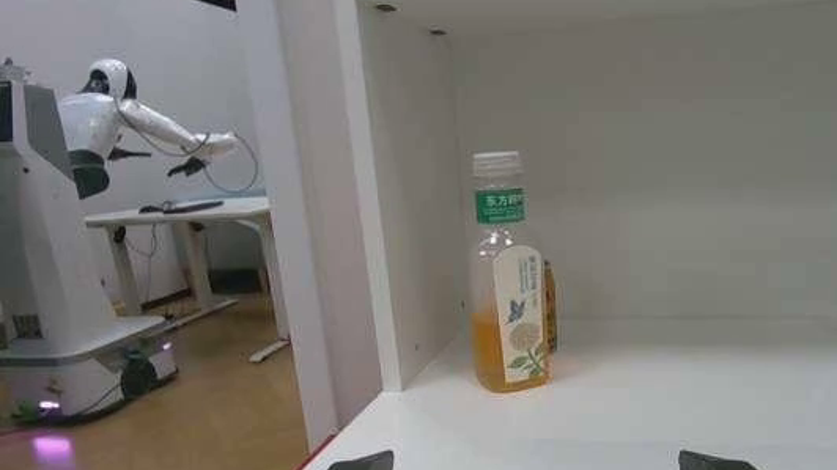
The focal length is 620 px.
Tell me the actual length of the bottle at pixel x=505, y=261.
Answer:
About 0.201 metres, I think.
